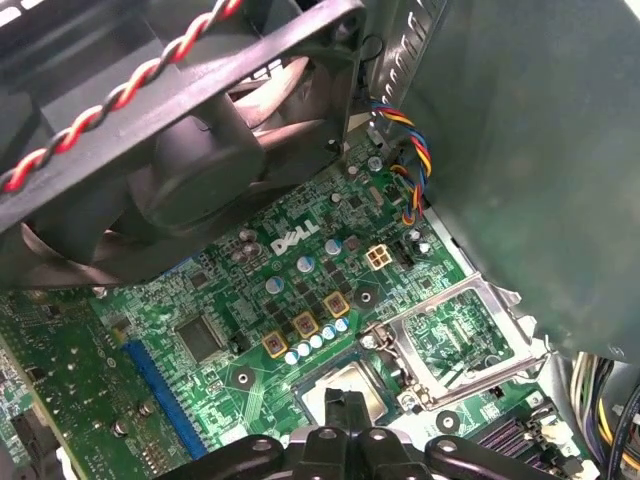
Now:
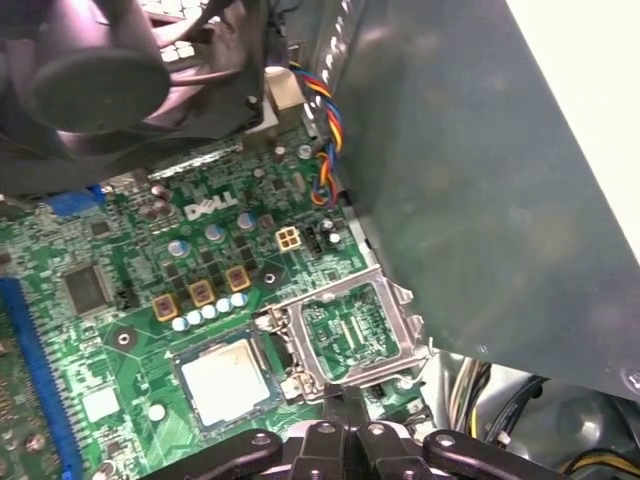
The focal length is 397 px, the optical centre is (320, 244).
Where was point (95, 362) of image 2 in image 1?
[222, 403]
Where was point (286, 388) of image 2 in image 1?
[403, 401]
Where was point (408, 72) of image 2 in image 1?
[502, 90]
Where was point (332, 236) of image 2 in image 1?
[422, 246]
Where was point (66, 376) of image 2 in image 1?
[200, 419]
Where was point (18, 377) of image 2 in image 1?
[165, 431]
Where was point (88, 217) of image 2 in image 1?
[186, 271]
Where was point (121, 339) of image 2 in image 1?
[240, 379]
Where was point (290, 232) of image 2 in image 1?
[379, 250]
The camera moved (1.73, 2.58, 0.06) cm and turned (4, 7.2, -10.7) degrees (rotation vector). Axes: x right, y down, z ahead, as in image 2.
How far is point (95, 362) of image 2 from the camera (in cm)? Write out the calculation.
In image 1: (222, 403)
Lens distortion: small
With the camera's turn undone = (222, 403) rotated by (-4, -7.2, 10.7) degrees = (130, 417)
Parallax in y = 417 - 362 = 55 px
Pixels from centre = 417 - 244 = 173 px
Depth = (focal length × move down - pixels from centre × move ahead) / parallax = (397 × 2.58 - 173 × 0.06) / 55 = (1024.26 - 10.38) / 55 = 1013.88 / 55 = 18.4 cm
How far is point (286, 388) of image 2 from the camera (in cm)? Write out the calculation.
In image 1: (403, 401)
Lens distortion: small
With the camera's turn undone = (403, 401) rotated by (-4, -7.2, 10.7) degrees = (321, 440)
Parallax in y = 440 - 388 = 52 px
Pixels from centre = 440 - 244 = 196 px
Depth = (focal length × move down - pixels from centre × move ahead) / parallax = (397 × 2.58 - 196 × 0.06) / 52 = (1024.26 - 11.76) / 52 = 1012.5 / 52 = 19.5 cm
